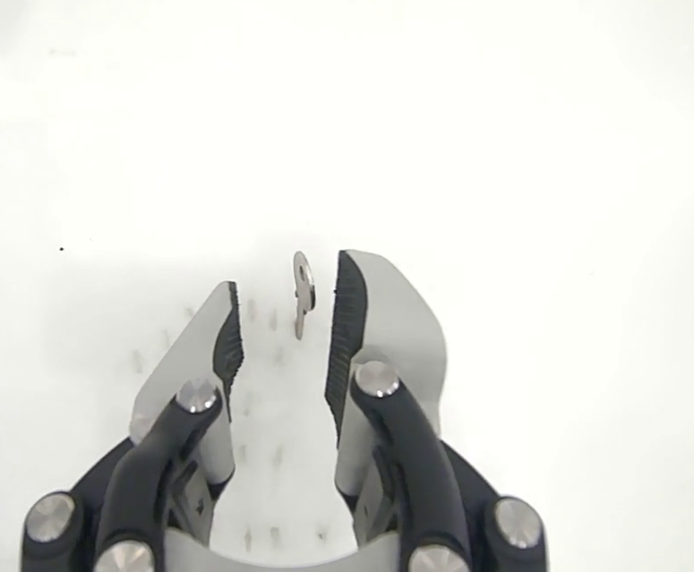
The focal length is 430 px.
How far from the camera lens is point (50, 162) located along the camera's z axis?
0.433 feet

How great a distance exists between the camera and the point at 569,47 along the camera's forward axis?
0.182 meters

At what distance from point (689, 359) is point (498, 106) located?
134mm

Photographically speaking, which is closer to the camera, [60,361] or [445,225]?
[60,361]

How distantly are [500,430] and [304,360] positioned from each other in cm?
8.2

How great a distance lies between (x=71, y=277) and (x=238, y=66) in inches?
3.76

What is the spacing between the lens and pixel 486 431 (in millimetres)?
176

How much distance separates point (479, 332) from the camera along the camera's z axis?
0.572 ft

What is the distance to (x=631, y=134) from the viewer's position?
190mm

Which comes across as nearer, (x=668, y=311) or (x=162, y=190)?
(x=162, y=190)

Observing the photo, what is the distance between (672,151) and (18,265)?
0.259 metres

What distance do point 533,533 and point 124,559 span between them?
60 mm

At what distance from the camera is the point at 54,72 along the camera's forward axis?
13.2 centimetres

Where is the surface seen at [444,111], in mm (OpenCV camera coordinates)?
(39, -67, 169)

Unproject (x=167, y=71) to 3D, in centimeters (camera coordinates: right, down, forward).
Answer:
(-6.1, -7.7, 14.2)

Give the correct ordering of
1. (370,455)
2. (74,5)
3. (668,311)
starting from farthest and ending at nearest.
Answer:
(668,311)
(74,5)
(370,455)

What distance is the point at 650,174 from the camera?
0.192 meters

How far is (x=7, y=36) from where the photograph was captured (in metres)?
0.127

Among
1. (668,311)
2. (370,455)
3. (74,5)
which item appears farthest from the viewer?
(668,311)

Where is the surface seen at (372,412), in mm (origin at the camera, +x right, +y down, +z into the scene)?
(5, 21, 75)

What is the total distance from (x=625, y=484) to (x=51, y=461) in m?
0.225

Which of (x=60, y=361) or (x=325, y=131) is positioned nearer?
(x=60, y=361)

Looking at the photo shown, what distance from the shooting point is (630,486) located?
19.3 centimetres
